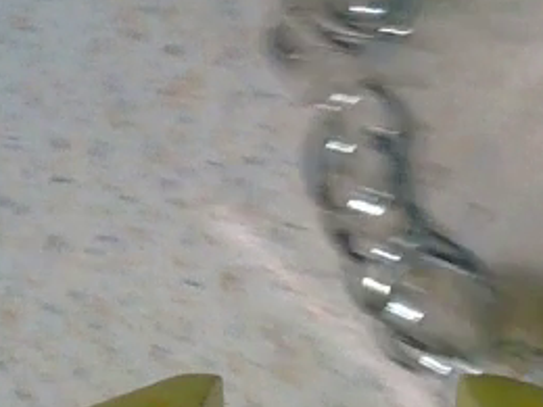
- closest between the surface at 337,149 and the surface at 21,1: surface at 337,149
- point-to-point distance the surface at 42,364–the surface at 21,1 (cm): 8.1
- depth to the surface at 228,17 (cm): 15.4
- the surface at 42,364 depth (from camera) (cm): 19.2
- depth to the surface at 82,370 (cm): 18.6
